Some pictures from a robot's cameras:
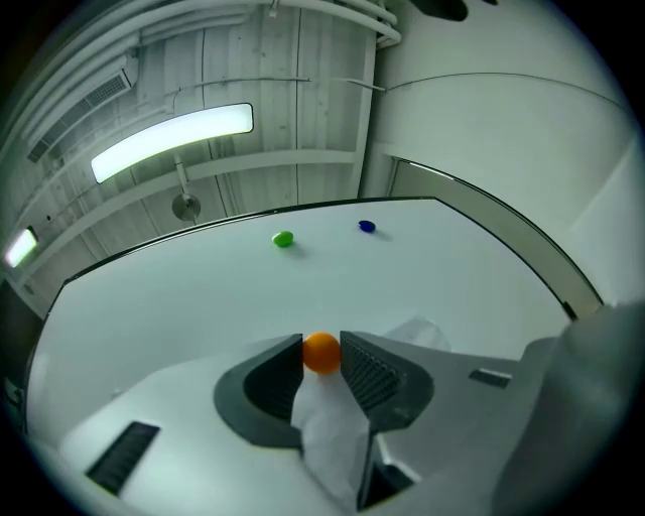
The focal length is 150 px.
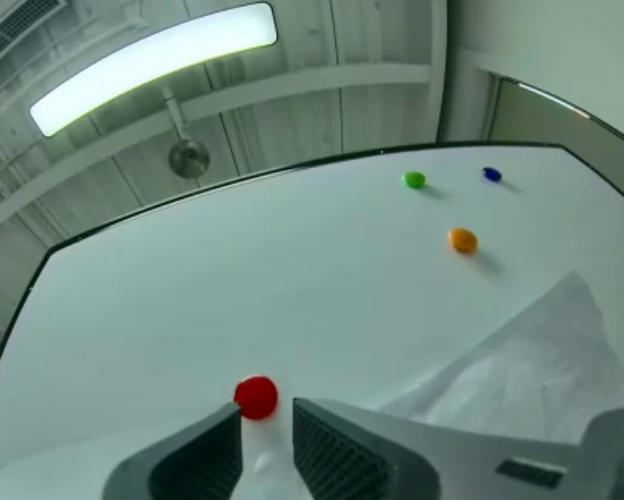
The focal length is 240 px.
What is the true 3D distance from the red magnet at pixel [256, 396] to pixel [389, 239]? Best guess: 184 mm.
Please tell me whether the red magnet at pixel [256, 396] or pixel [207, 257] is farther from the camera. Pixel [207, 257] is the more distant one.
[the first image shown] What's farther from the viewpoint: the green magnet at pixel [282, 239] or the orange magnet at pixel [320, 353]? I'd go with the green magnet.
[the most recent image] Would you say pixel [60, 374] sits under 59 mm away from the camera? no
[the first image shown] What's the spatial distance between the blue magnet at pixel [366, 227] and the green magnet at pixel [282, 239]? That's roughly 136 mm.
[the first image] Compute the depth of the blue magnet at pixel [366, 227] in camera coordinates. Looks like 243 mm.
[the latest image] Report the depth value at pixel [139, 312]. Its depth is about 188 mm.
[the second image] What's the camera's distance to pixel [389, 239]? The camera is 236 mm from pixel [389, 239].
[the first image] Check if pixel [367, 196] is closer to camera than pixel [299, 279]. no
